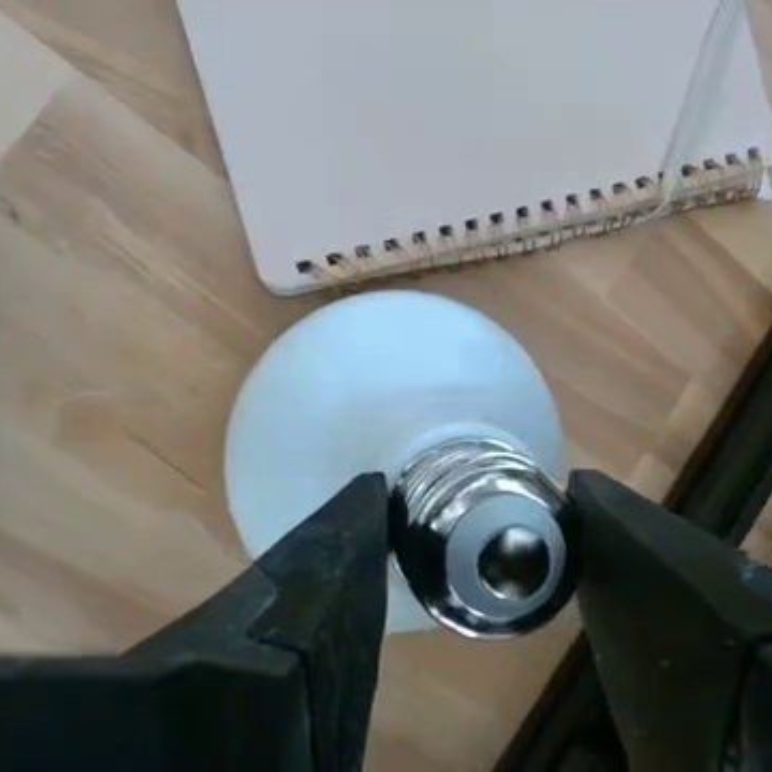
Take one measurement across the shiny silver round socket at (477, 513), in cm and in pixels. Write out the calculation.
Actual span ≈ 2.9 cm
Endpoints: (470, 438), (490, 638)
Span in the image = √((490 − 470)² + (638 − 438)²) = 201 px
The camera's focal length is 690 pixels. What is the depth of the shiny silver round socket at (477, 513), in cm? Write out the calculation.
Depth = focal length × actual span ÷ span in the image = 690 × 2.9 ÷ 201 = 10.0 cm
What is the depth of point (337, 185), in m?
0.181
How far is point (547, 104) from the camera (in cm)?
19.8
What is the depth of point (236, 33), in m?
0.169
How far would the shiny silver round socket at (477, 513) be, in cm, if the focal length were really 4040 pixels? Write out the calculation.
Depth = focal length × actual span ÷ span in the image = 4040 × 2.9 ÷ 201 = 58.3 cm
